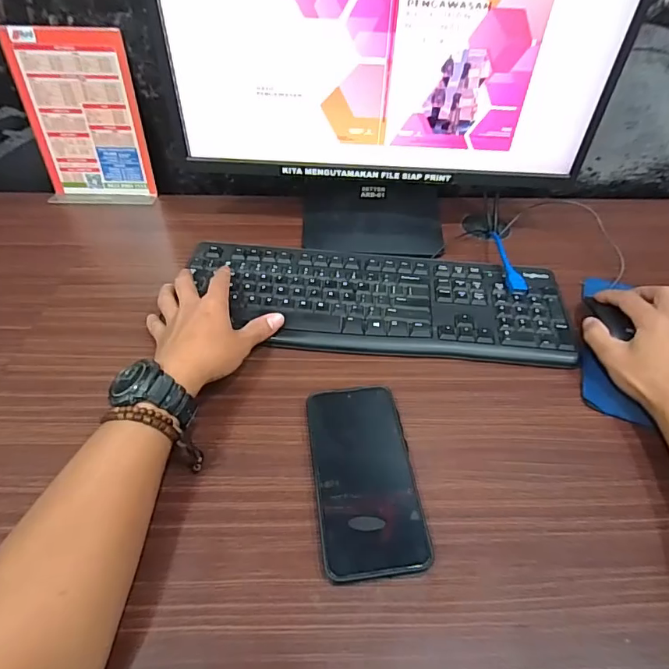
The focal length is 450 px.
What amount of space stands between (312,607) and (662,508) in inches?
11.38

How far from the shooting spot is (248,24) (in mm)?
473

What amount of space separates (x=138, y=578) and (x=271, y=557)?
93mm

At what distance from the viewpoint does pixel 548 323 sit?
0.48m

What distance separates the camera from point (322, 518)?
34.6 centimetres

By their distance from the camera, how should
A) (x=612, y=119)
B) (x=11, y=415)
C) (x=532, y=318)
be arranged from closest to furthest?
(x=11, y=415)
(x=532, y=318)
(x=612, y=119)

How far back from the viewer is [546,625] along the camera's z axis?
0.31 metres

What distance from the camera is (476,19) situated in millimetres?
462

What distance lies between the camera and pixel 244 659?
0.955 feet

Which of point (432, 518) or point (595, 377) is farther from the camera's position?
point (595, 377)

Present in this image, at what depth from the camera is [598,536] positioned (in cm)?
35.4

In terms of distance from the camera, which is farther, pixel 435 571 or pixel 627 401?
pixel 627 401

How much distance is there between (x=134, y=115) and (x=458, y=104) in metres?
0.43

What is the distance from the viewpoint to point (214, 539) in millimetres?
341

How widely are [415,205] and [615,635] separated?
20.34 inches

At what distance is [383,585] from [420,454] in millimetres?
110

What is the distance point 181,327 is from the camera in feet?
1.33

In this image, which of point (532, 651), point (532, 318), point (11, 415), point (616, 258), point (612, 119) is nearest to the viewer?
point (532, 651)

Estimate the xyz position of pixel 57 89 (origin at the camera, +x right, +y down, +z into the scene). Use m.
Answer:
(-0.365, -0.323, 0.597)

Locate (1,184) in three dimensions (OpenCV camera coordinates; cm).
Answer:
(-55.7, -25.1, 75.8)

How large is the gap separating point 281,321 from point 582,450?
30.7cm

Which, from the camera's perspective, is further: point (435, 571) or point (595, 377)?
point (595, 377)

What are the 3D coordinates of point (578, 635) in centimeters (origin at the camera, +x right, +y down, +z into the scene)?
(16.6, 20.4, 30.8)
